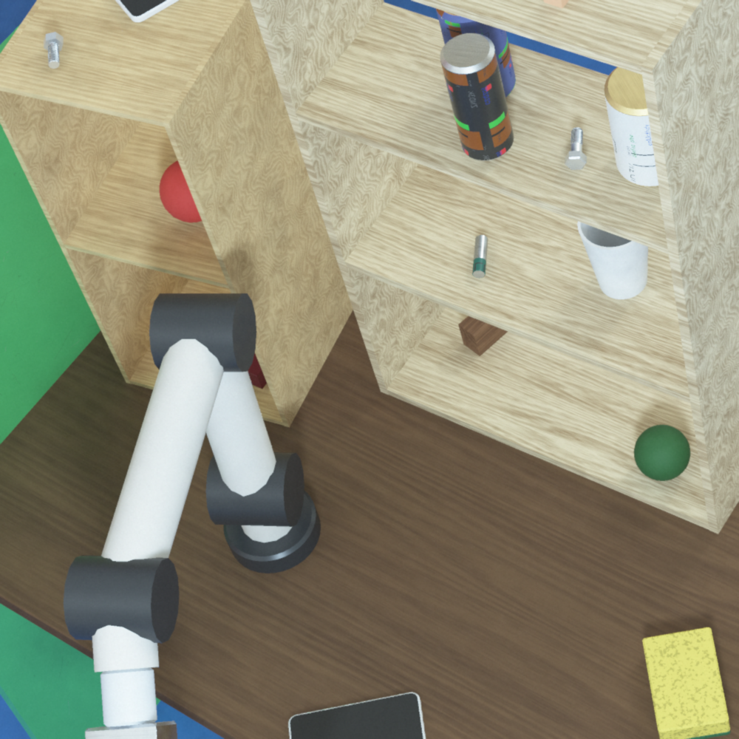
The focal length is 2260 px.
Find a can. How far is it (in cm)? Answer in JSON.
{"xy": [477, 96], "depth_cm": 217.0}
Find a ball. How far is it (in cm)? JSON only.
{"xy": [662, 452], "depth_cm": 252.9}
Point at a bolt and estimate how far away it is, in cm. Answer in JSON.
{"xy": [576, 151], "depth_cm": 220.8}
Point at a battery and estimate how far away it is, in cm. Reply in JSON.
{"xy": [479, 256], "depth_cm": 248.2}
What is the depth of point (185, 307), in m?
2.36
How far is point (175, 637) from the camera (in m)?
2.60
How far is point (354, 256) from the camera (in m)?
2.54
